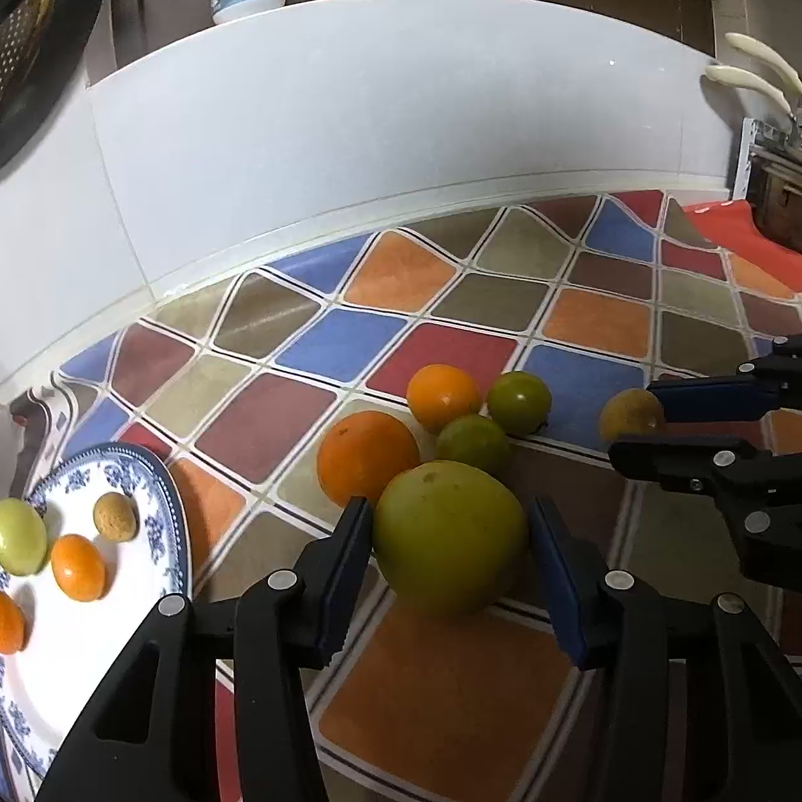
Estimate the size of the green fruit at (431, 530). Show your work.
Physical span ≈ 4.4 cm
Edges: (377, 503), (514, 572)
Span in pixels = √((514 − 377)² + (572 − 503)²) = 153 px
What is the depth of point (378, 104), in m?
0.23
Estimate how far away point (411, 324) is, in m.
0.26
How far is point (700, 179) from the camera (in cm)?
39.0
